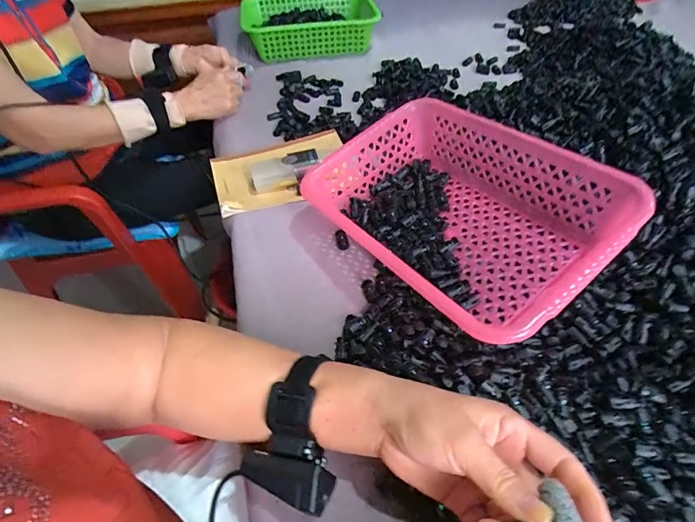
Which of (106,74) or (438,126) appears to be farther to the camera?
(106,74)

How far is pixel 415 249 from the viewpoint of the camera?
17.97 inches

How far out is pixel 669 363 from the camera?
1.160 ft

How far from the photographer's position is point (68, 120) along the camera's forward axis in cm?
59.7

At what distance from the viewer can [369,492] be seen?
0.318 meters

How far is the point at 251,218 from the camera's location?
21.36 inches

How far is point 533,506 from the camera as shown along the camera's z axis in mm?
215

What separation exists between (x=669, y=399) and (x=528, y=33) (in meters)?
0.894

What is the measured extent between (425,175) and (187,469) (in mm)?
438

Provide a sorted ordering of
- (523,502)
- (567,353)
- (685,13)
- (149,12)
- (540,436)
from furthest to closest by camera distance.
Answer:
(149,12), (685,13), (567,353), (540,436), (523,502)

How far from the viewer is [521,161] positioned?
1.450 ft

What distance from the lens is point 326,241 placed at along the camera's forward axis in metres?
0.501

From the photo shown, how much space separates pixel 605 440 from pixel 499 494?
16.8 cm

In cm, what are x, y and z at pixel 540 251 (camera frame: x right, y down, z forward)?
(20.9, -1.1, 42.7)

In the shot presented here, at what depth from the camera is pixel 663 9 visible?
1.019 metres

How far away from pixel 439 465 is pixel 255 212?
404 millimetres

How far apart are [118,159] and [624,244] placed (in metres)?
0.762

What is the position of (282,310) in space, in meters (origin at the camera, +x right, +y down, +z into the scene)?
(-0.070, 0.054, 0.430)

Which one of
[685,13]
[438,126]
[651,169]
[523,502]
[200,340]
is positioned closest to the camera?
[523,502]

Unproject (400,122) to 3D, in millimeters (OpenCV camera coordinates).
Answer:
(69, -181, 519)

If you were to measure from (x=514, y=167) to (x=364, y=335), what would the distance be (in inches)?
10.17

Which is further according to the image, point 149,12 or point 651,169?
point 149,12

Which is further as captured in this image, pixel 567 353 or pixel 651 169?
pixel 651 169
